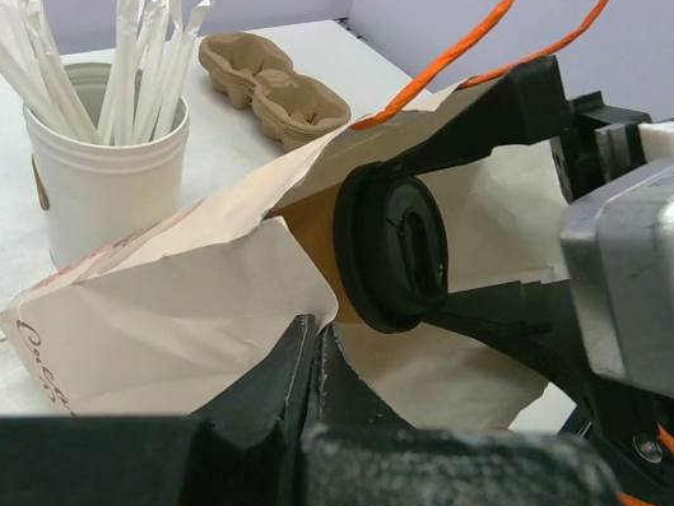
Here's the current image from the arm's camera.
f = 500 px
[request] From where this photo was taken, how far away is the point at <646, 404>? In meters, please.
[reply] Its depth is about 0.16 m.
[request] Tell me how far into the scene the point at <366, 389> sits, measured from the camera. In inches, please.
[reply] About 4 in from the camera.
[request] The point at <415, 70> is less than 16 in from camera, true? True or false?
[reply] False.
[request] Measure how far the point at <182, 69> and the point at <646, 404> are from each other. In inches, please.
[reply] They're about 14 in apart.
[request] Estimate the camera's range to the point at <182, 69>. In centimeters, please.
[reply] Somewhere near 36 cm.
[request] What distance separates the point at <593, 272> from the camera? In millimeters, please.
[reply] I'd say 104 mm.
